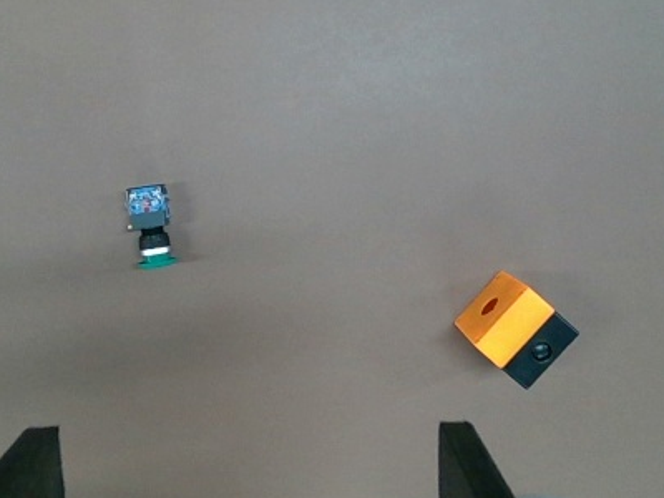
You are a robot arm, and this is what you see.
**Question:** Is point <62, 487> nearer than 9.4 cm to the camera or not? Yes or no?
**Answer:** No

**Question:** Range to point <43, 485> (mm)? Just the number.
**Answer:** 142

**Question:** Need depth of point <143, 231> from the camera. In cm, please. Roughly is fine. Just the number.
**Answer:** 60

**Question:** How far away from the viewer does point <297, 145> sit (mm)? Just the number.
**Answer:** 617

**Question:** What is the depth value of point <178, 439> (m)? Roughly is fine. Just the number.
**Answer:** 0.66

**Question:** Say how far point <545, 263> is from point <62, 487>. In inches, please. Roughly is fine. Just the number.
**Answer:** 22

